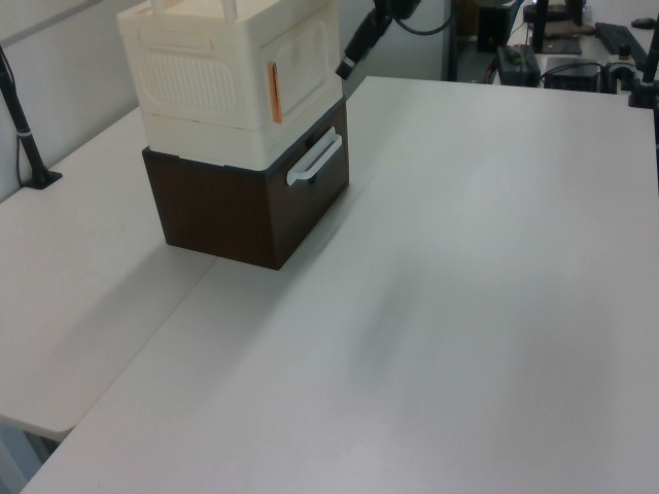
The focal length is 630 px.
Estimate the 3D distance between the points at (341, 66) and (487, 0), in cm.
25.9
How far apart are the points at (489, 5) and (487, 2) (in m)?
0.007
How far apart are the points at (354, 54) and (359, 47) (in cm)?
12.1
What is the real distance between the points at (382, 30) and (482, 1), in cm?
19.1
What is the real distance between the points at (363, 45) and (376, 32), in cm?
2.6
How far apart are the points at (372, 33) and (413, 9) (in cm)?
7.6
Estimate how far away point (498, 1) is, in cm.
78.6
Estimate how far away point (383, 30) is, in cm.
94.6
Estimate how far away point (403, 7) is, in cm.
90.7
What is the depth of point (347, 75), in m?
0.975
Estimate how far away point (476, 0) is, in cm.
79.6
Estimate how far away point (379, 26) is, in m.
0.925
